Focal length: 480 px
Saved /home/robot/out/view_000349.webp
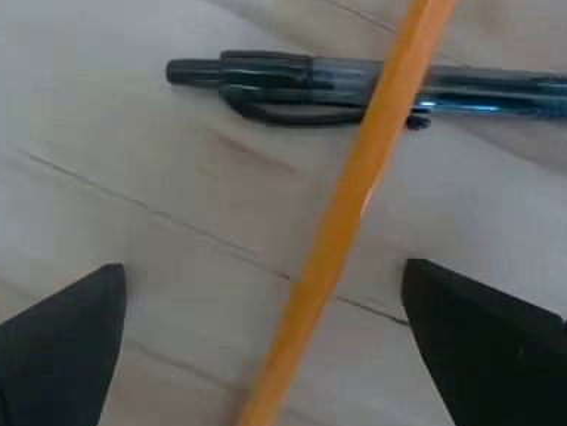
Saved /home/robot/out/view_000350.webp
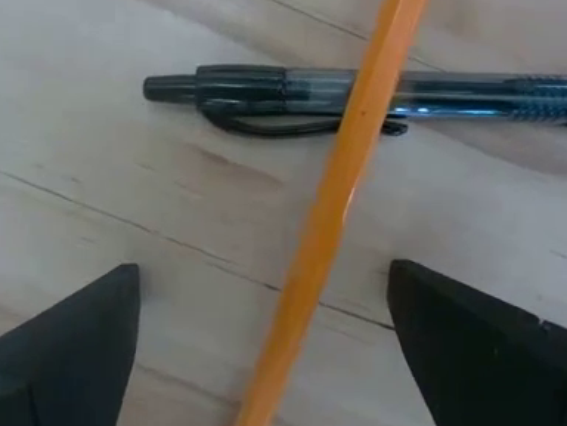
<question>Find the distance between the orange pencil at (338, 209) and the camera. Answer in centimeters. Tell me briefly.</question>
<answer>Estimated at 9.9 cm.</answer>
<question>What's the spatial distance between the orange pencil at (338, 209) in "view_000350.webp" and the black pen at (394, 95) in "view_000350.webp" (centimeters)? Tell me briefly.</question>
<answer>2.7 cm or so.</answer>
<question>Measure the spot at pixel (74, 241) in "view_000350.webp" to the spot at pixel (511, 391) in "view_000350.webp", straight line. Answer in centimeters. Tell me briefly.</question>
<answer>Roughly 8.7 cm.</answer>
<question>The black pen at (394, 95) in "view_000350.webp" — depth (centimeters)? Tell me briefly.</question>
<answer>Depth: 10.2 cm.</answer>
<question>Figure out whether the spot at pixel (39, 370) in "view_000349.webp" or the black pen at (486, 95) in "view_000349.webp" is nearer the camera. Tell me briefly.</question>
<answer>That would be the spot at pixel (39, 370) in "view_000349.webp".</answer>
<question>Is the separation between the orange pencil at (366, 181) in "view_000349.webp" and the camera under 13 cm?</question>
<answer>Yes</answer>
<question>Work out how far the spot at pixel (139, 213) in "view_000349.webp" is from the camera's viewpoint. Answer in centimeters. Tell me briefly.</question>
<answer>I'd say 10.5 cm.</answer>
